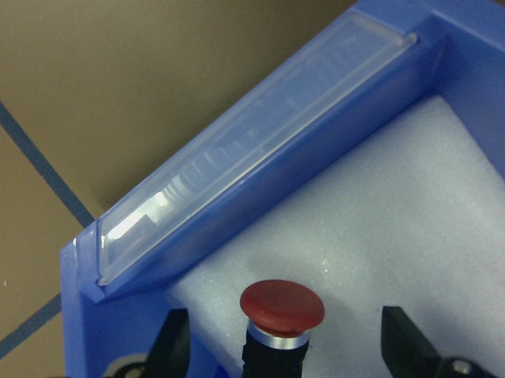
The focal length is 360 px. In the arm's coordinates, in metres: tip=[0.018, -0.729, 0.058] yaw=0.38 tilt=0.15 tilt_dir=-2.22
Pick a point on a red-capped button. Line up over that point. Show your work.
Red-capped button: at (281, 307)
Where the gripper would land: (282, 320)
Gap right in the picture: about -0.002 m
Gap up in the picture: about 0.004 m
Picture right, in the arm's axes = (cos(yaw), sin(yaw)) = (cos(0.38), sin(0.38)) = (0.929, 0.371)
Picture up, in the arm's axes = (-sin(yaw), cos(yaw)) = (-0.371, 0.929)
Move = gap right * picture right + gap up * picture up = -0.002 * (0.929, 0.371) + 0.004 * (-0.371, 0.929) = (-0.003, 0.003) m
New position = tip + move = (0.018, -0.729) + (-0.003, 0.003) = (0.015, -0.726) m
Length of the move = sqrt((-0.003)^2 + 0.003^2) = 0.004 m
Lined up before the move (within 0.02 m)? 0.004 < 0.02, so yes
